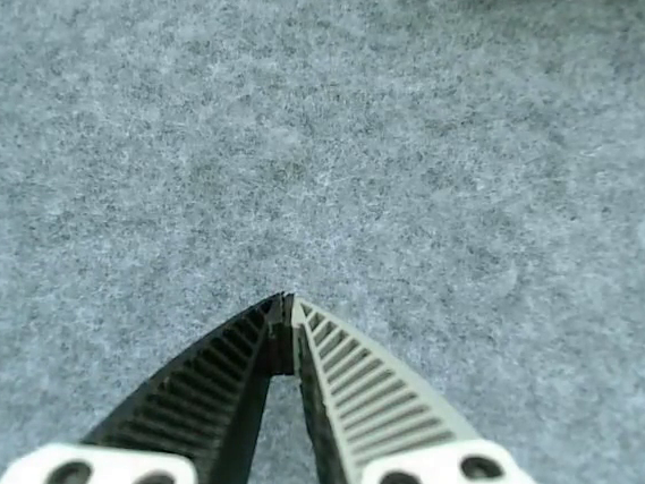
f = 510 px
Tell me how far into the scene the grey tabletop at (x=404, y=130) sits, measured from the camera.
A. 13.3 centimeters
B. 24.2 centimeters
A
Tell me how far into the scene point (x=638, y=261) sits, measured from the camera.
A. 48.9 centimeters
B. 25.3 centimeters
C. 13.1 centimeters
C
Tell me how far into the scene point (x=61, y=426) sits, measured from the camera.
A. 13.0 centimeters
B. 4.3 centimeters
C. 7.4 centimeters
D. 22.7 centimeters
A
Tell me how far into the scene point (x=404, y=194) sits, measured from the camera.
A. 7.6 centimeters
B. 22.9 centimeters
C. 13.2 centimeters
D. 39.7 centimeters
C
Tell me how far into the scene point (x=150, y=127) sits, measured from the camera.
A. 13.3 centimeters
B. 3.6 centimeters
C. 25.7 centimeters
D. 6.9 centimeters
A
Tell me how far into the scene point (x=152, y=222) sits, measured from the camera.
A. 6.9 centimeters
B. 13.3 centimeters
B
